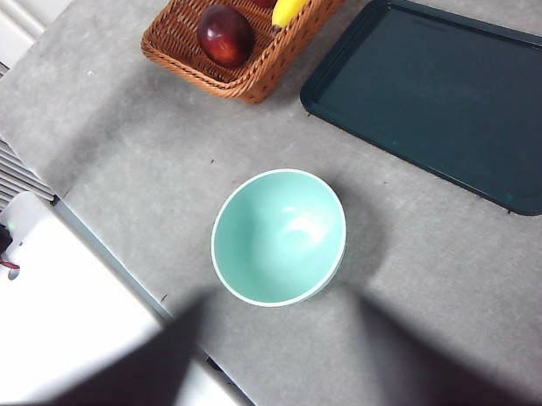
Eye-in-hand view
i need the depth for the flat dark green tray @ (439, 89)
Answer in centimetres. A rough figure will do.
About 38 cm.
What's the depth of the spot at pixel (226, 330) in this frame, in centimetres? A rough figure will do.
About 37 cm.
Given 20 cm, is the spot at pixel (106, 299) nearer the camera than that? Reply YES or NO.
NO.
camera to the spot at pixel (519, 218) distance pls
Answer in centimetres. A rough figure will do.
About 32 cm.
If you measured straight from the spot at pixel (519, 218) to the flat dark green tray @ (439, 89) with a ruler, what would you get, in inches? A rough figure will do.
About 6 in.
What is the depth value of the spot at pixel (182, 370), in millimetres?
About 86 mm.
